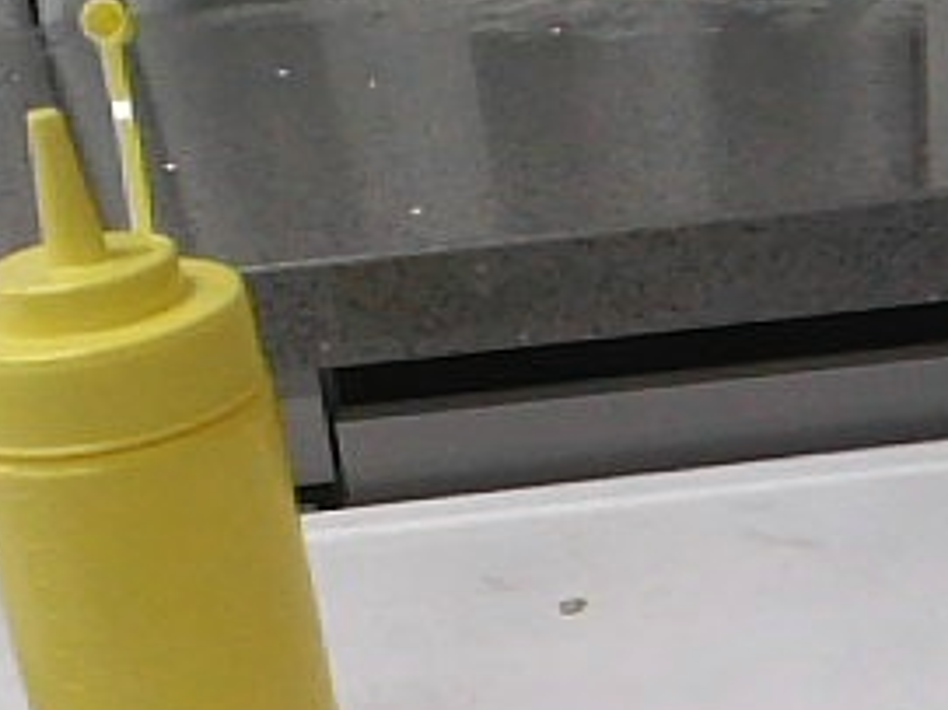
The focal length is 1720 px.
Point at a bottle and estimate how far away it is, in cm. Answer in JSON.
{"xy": [110, 407], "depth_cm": 31.4}
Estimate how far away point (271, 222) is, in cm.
63.9
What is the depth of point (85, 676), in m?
0.337
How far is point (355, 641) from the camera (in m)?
0.537
